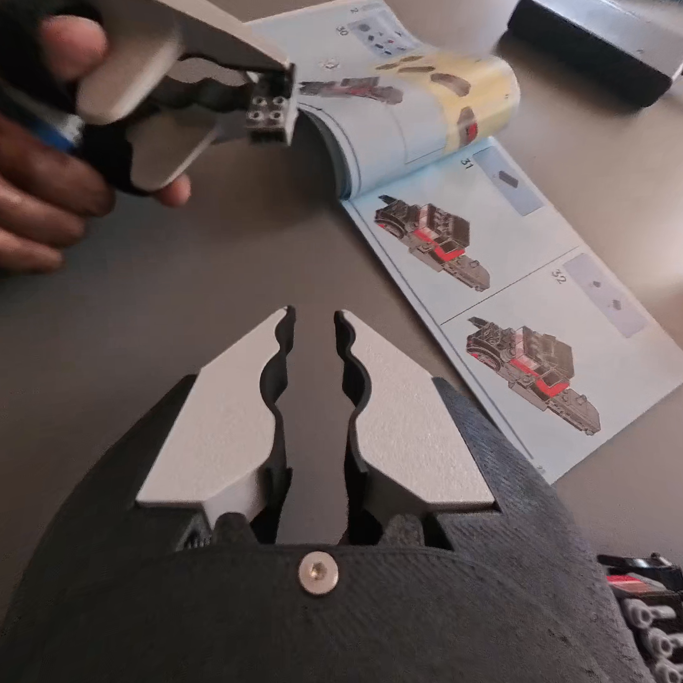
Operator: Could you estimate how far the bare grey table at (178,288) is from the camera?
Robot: It's roughly 0.182 metres from the lens.
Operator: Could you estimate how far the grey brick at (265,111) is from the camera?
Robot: It's roughly 0.127 metres from the lens.
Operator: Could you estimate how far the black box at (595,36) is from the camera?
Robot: It's roughly 0.263 metres from the lens.
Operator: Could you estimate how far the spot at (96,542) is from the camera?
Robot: It's roughly 0.054 metres from the lens.
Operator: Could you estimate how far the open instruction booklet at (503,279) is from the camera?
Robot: It's roughly 0.211 metres from the lens.
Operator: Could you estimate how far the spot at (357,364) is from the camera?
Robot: It's roughly 0.102 metres from the lens.
